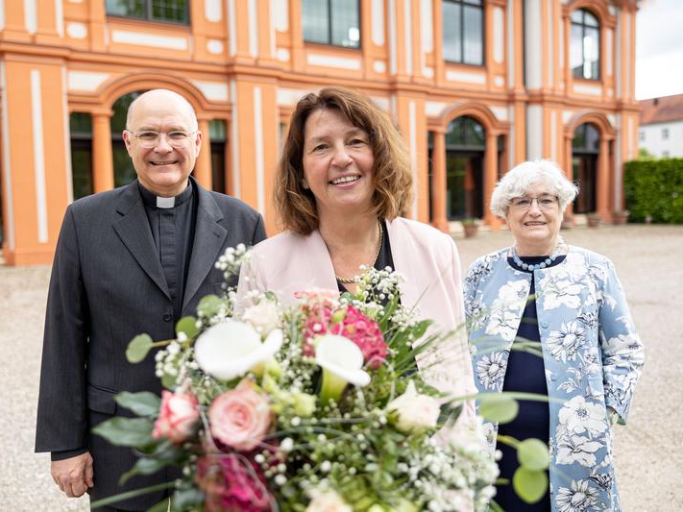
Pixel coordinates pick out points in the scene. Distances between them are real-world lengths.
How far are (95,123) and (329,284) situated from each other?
47.3 feet

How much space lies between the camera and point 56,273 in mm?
2242

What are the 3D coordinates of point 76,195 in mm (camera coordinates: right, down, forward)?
(-6603, -1506, 15089)

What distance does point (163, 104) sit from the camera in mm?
2351

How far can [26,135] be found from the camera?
44.4ft

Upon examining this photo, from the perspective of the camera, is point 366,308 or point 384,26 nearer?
point 366,308

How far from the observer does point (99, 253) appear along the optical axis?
7.40 ft

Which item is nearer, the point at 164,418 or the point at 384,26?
the point at 164,418

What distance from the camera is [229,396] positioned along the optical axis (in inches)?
39.7

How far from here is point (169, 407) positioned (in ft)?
3.35

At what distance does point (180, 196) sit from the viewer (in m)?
2.53

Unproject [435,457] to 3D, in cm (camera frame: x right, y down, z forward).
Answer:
(17, 36, 111)

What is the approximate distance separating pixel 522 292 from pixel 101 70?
14360 mm

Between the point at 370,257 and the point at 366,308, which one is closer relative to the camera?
the point at 366,308

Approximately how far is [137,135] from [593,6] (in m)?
26.0

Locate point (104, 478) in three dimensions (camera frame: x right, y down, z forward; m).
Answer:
(-0.87, 0.82, 2.23)

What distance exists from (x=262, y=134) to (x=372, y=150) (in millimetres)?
15502

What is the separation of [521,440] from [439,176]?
1897 centimetres

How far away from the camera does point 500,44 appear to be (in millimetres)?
22332

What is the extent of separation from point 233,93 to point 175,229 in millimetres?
14812

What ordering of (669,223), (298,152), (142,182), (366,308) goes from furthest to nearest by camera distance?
1. (669,223)
2. (142,182)
3. (298,152)
4. (366,308)

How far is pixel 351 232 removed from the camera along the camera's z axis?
2056mm

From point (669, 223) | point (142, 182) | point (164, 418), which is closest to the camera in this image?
point (164, 418)
